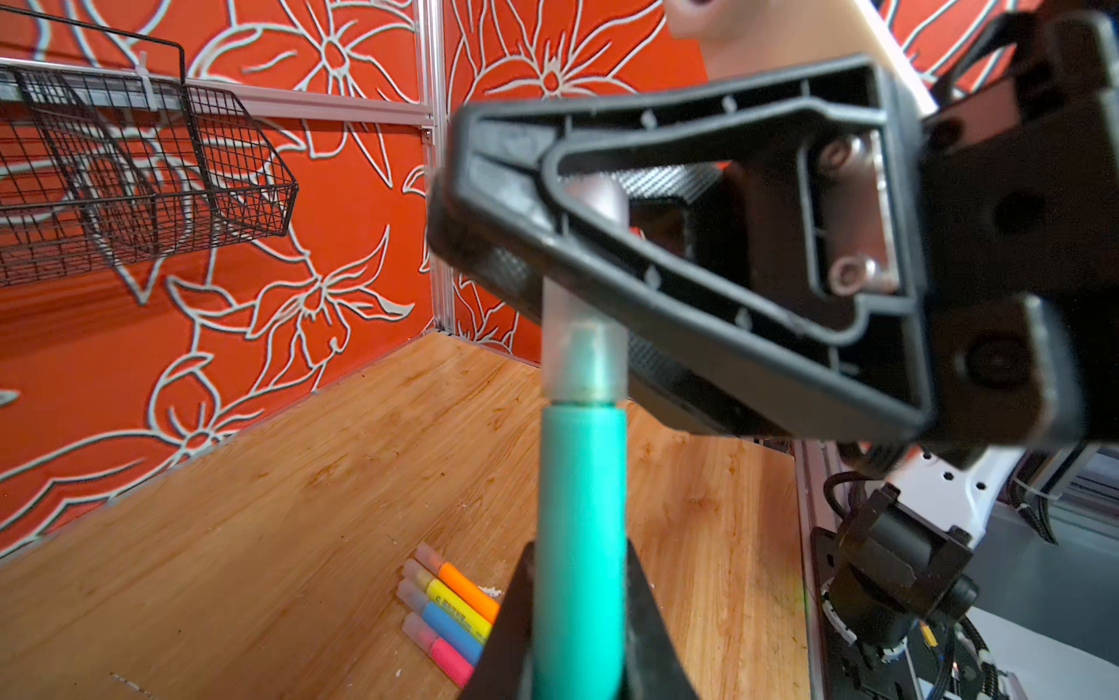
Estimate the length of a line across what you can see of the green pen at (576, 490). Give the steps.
Real size ≈ 1.3 cm
Endpoints: (539, 489), (625, 492)
Apparent size = √((625 - 539)² + (492 - 489)²) = 86 px
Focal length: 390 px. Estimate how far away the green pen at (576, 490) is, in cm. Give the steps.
Depth = focal length × real size / apparent size = 390 × 1.3 / 86 = 5.9 cm
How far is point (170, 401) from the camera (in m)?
0.488
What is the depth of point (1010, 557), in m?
0.475
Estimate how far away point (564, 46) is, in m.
0.609
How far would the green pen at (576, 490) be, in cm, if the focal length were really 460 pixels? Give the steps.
Depth = focal length × real size / apparent size = 460 × 1.3 / 86 = 7.0 cm
